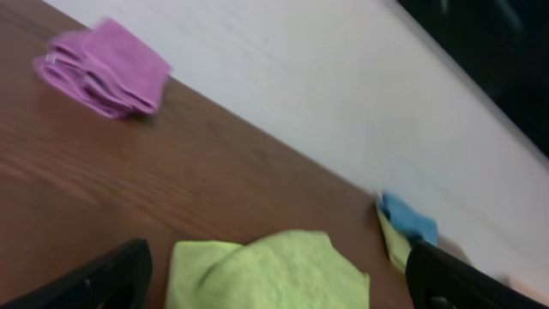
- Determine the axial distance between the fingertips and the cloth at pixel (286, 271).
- 18.2 cm
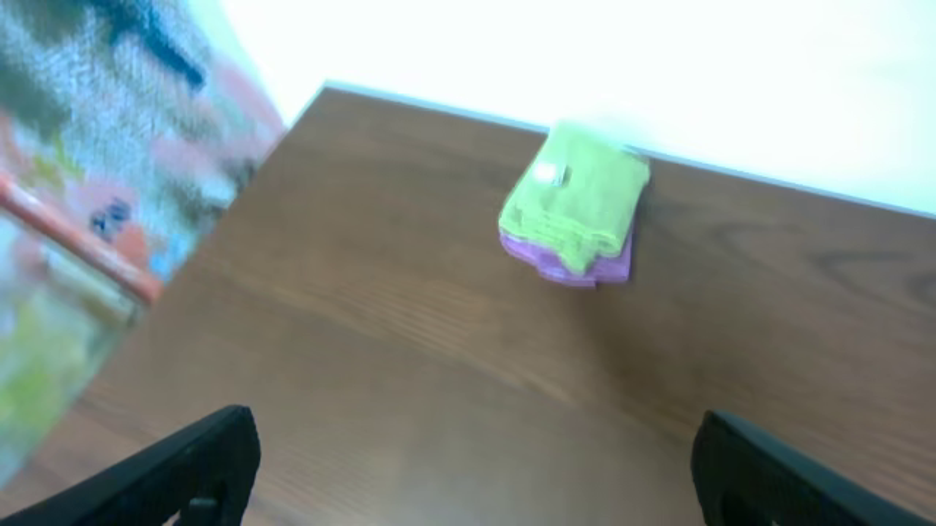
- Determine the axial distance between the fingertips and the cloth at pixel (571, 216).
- 38.0 cm
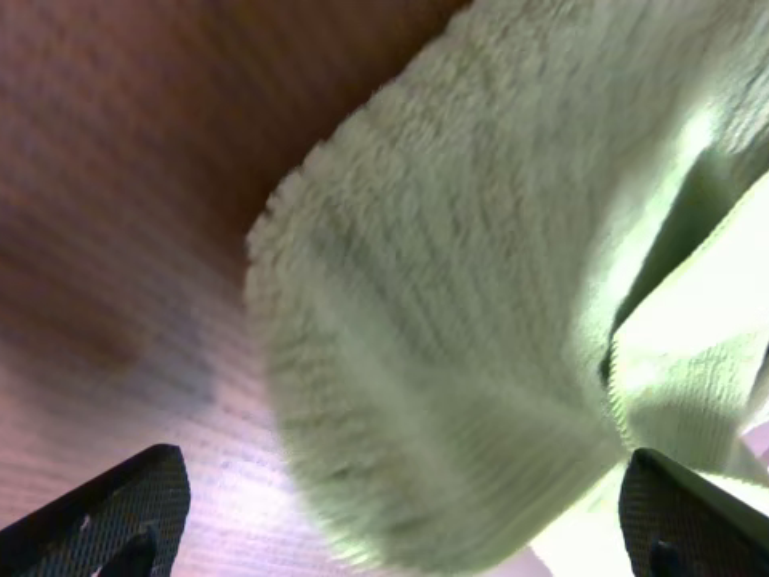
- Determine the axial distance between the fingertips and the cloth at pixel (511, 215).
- 4.0 cm
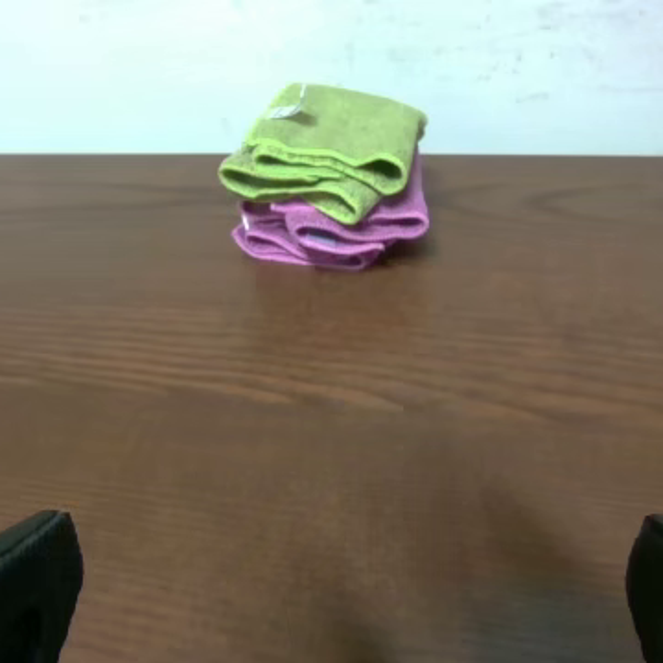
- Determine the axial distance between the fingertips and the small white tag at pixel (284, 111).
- 38.5 cm
